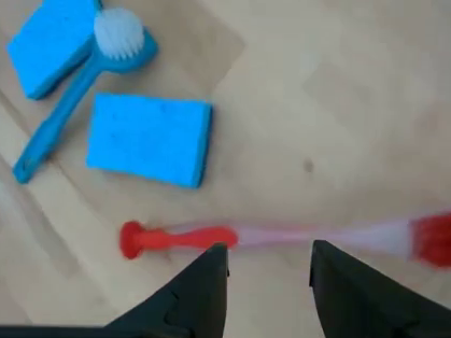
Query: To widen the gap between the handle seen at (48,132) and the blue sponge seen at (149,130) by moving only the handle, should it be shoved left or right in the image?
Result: left
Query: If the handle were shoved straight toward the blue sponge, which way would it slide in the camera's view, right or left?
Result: right
